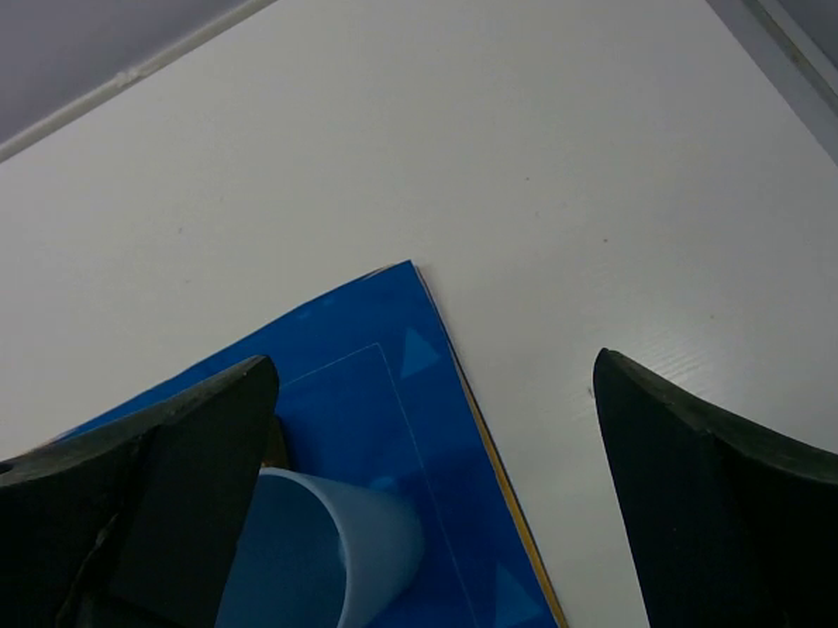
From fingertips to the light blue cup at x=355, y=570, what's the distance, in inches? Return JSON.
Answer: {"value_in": 4.7}
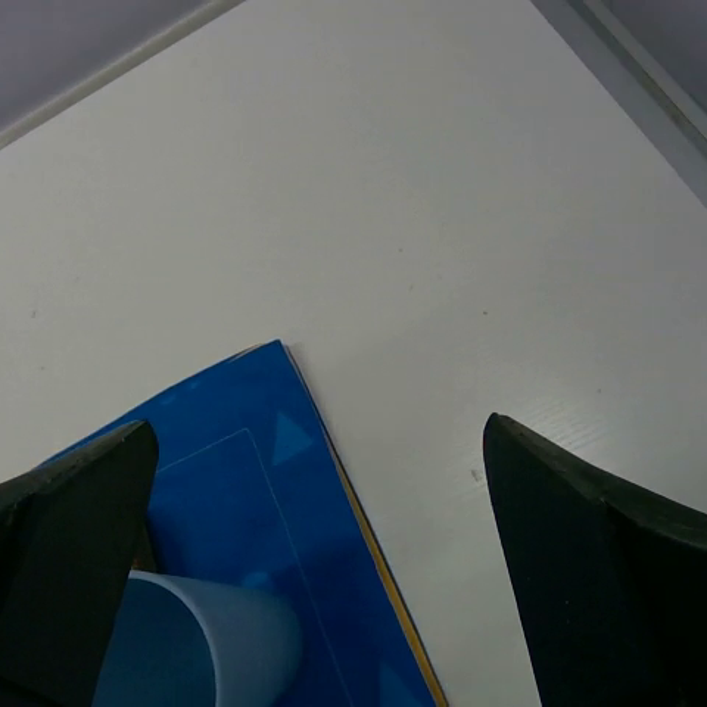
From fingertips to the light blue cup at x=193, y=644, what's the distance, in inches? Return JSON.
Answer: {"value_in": 8.4}
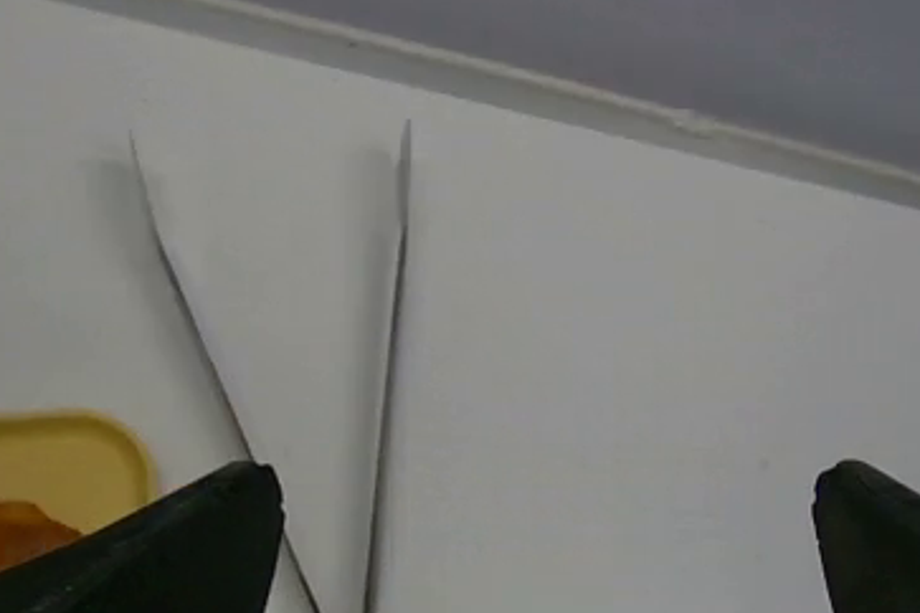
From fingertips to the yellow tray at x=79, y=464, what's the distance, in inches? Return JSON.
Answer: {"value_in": 13.6}
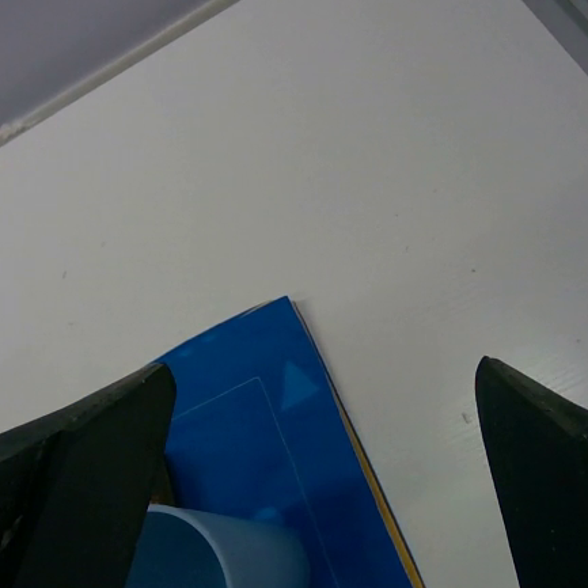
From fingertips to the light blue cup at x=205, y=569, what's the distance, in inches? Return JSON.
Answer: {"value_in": 8.4}
